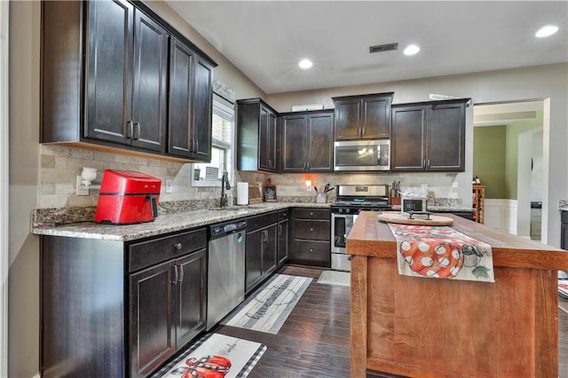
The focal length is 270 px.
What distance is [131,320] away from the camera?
1469mm

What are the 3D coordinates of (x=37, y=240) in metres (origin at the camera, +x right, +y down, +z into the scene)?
(-1.48, 0.31, 1.61)

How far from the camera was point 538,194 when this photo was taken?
6.38 m

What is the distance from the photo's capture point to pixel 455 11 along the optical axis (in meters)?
2.66

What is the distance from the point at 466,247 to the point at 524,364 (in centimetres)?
65

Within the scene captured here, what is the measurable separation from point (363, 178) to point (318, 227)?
120 cm

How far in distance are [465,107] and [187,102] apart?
12.7 ft

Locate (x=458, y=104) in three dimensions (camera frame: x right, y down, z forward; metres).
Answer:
(2.54, -1.24, 3.93)

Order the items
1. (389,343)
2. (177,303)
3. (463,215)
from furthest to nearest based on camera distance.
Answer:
(463,215) → (177,303) → (389,343)

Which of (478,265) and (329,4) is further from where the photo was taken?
(329,4)

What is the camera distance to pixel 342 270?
13.2 feet

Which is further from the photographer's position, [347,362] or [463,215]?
[463,215]

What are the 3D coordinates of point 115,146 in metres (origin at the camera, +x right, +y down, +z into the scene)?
(-1.10, -0.28, 1.77)

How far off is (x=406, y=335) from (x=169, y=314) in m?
1.45

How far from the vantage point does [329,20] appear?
283cm

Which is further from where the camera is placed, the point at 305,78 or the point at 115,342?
the point at 305,78

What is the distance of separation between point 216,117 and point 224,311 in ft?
7.59

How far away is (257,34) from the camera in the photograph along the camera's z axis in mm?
3078

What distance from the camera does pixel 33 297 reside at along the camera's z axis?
159cm

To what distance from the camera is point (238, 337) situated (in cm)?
219

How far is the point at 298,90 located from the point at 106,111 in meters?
3.80

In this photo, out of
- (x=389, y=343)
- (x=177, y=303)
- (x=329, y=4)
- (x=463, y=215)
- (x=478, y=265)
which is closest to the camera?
(x=478, y=265)

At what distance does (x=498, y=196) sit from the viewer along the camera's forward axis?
22.3 ft
